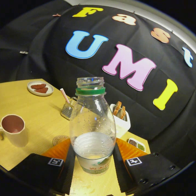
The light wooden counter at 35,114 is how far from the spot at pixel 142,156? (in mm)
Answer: It comes to 447 millimetres.
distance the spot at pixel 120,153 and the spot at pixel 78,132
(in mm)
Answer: It's about 60 millimetres.
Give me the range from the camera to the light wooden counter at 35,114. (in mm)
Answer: Roughly 346 millimetres.
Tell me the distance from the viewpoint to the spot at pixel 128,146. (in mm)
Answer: Roughly 101 millimetres from the viewpoint.
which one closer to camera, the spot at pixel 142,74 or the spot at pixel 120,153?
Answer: It's the spot at pixel 120,153.
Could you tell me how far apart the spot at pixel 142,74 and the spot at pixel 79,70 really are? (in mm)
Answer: Around 468 millimetres, point to point.
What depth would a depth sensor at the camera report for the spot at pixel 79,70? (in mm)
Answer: About 647 millimetres.
